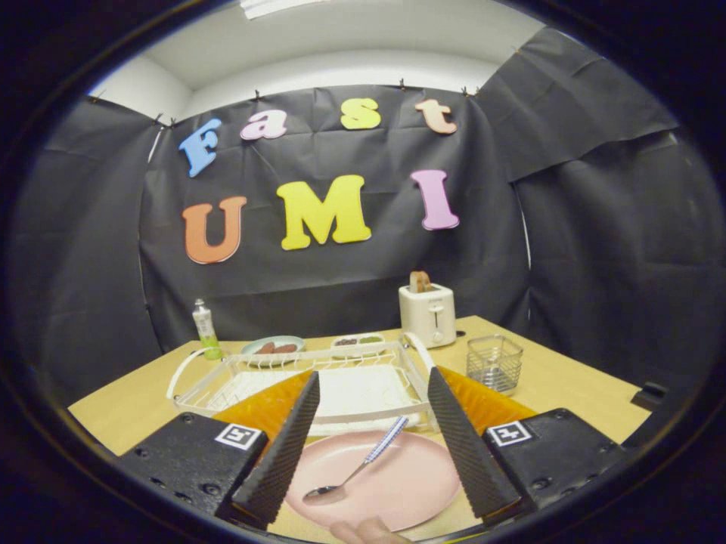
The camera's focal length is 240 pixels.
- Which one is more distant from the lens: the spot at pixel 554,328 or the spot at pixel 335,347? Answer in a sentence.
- Ranking the spot at pixel 554,328 and the spot at pixel 335,347 by depth, the farther comes out as the spot at pixel 554,328.
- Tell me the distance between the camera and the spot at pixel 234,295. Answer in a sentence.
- The photo places the spot at pixel 234,295 at a depth of 88.1 cm.
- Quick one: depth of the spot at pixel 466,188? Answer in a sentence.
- The distance between the lens and the spot at pixel 466,188 is 96.9 cm.
